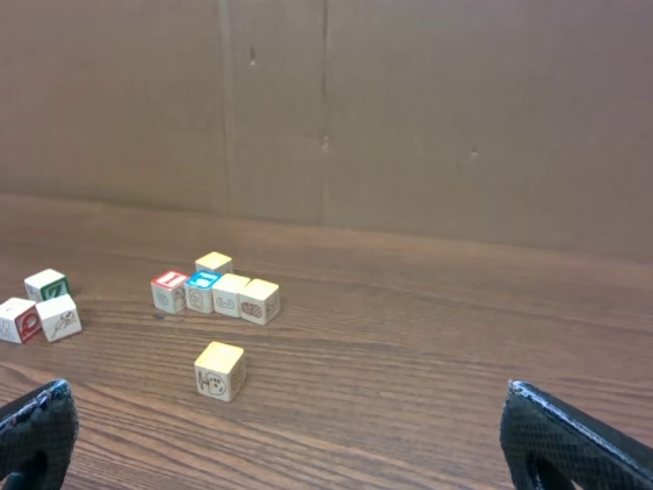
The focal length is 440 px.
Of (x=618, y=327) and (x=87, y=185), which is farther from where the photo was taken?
(x=87, y=185)

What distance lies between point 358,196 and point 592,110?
0.284 m

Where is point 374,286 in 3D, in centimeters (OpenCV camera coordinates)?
(5.3, 4.6, 49.9)

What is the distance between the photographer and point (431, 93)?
54.4cm

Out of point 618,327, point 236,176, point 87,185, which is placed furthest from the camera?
point 87,185

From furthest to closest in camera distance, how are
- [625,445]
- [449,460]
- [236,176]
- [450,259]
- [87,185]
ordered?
[87,185] > [236,176] > [450,259] > [449,460] > [625,445]

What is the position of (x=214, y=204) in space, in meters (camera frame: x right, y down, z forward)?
(-0.176, -0.063, 0.678)

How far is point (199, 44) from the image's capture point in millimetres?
583

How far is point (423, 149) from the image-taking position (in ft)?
1.878

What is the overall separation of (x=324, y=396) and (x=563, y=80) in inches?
16.98

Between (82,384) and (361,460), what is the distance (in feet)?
0.756

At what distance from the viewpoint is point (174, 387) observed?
34.9 cm

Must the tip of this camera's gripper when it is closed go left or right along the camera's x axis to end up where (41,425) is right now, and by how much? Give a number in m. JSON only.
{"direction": "left", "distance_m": 0.044}

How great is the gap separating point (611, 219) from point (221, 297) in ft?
1.541

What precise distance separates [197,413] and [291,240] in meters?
0.309

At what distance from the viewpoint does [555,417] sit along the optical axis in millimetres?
80

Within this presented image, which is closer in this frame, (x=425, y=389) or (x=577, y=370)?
(x=425, y=389)

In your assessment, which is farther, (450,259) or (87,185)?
(87,185)

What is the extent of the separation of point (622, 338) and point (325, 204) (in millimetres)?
370

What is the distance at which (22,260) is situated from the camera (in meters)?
0.533

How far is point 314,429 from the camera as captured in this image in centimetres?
31.8

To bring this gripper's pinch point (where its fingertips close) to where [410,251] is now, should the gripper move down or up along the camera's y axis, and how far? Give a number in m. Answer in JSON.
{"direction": "up", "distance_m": 0.027}

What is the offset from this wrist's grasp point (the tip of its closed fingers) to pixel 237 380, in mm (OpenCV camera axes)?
(-62, 73, 249)

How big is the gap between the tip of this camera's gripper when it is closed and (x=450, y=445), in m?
0.258

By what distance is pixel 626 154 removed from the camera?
526 mm

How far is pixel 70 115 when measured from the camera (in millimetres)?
682

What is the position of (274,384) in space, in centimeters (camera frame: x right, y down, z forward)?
(-4.3, 11.3, 35.7)
